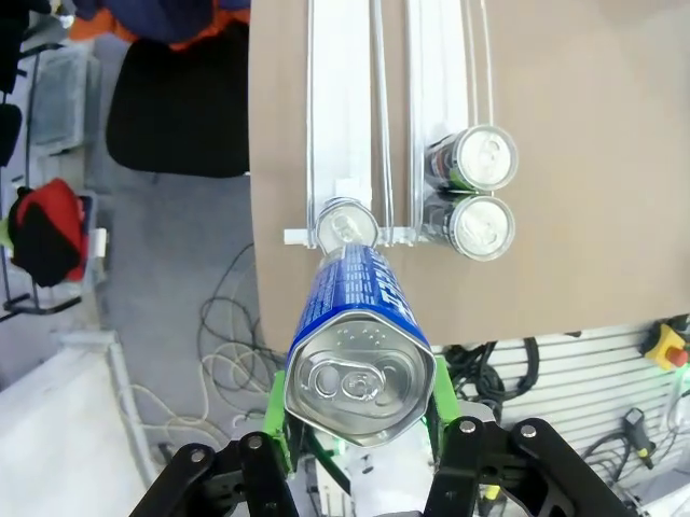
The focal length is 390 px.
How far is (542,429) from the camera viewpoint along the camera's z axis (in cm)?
10.0

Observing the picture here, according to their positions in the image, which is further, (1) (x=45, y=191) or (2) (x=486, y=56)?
(1) (x=45, y=191)

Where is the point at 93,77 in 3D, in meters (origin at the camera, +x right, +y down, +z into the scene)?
(-1.015, -0.789, 1.142)

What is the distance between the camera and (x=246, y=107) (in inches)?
34.31

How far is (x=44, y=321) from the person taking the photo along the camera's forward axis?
1387mm

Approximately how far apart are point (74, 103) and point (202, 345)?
104.0cm

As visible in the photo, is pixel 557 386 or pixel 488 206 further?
pixel 557 386

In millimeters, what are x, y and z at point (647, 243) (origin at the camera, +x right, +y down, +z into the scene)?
(445, -52, 471)

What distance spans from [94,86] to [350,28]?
1.36m

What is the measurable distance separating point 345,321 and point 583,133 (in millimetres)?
486

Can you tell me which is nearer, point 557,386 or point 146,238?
point 557,386

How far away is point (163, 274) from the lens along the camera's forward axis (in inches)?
53.79

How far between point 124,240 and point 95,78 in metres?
0.68

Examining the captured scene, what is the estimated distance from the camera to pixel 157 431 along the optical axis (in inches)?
58.73

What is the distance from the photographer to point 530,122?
43.0cm

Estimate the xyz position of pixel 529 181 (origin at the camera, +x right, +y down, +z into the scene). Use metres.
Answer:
(0.223, -0.122, 0.447)

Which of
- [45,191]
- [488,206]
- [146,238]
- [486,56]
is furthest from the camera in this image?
[146,238]

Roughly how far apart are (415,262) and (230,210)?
1.03 meters

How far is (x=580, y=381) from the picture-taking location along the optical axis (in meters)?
0.67

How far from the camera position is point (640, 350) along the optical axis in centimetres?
66.5

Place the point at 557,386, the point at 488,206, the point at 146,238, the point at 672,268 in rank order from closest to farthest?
the point at 488,206
the point at 672,268
the point at 557,386
the point at 146,238

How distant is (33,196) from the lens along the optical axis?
1.04 meters

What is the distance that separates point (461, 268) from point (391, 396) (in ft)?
1.22
